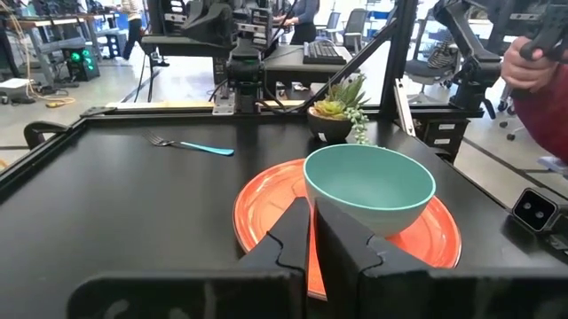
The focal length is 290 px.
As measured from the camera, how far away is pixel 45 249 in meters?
0.319

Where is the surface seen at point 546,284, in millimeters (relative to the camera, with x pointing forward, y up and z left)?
(35, -15, -32)

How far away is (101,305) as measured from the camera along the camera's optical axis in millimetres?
36

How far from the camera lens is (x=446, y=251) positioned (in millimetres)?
301

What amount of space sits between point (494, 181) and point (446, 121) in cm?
165.7

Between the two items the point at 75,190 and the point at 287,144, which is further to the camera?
the point at 287,144

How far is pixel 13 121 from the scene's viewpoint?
2.763 m

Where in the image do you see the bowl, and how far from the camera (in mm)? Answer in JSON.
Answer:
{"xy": [368, 185], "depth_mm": 396}

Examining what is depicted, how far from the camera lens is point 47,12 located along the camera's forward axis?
3558mm

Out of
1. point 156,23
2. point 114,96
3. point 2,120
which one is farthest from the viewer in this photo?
point 114,96

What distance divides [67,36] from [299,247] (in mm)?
5241

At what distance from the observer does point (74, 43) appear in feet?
12.786

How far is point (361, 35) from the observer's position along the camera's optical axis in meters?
3.799

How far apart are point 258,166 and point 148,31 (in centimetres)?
84.6

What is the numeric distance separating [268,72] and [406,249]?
81.0 centimetres

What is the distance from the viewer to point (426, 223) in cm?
34.4

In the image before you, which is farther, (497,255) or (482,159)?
(482,159)

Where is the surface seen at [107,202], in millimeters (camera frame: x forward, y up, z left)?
(398, -56, 249)
